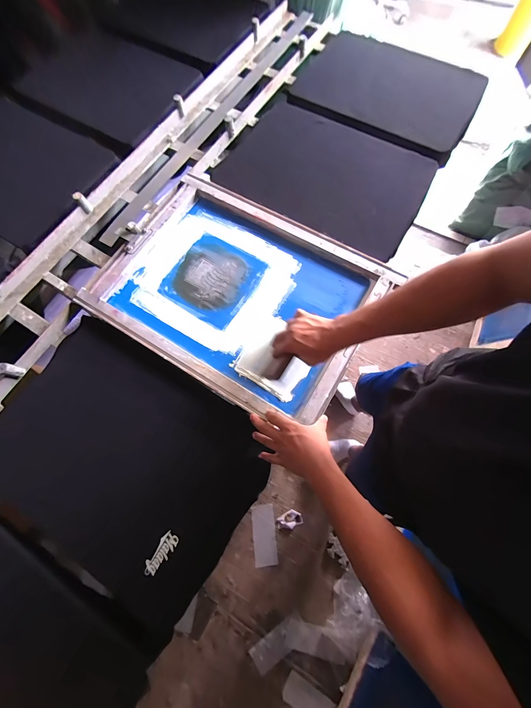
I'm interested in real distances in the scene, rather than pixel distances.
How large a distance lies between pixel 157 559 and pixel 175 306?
1.772 ft

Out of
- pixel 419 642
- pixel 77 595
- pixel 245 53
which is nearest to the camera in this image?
pixel 419 642

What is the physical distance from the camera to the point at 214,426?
0.66 m

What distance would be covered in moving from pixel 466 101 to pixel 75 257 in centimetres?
133.4

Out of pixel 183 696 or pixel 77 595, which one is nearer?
pixel 77 595

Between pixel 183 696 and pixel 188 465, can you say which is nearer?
pixel 188 465

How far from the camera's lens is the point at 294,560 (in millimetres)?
1199

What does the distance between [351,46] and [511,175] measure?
0.97 metres

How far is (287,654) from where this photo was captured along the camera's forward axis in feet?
3.62

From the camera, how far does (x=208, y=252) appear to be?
2.349 ft

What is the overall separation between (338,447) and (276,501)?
1.270 feet

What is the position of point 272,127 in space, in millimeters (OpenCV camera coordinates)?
(22, -743, 881)

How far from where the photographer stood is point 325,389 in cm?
58.4

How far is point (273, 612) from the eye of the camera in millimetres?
1157

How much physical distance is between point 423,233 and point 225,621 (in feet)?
7.44

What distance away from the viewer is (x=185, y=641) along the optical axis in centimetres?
111.9

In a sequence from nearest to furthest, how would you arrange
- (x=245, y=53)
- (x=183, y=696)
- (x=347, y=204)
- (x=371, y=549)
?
1. (x=371, y=549)
2. (x=347, y=204)
3. (x=245, y=53)
4. (x=183, y=696)

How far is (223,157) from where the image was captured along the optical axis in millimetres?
870

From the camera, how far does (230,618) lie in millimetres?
1144

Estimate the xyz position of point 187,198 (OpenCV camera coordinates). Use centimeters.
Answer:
(-21.8, -43.2, 74.6)

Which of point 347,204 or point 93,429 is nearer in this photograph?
point 93,429

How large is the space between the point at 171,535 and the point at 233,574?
90.8 centimetres

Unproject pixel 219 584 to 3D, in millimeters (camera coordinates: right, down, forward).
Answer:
(-200, 1013, 1178)
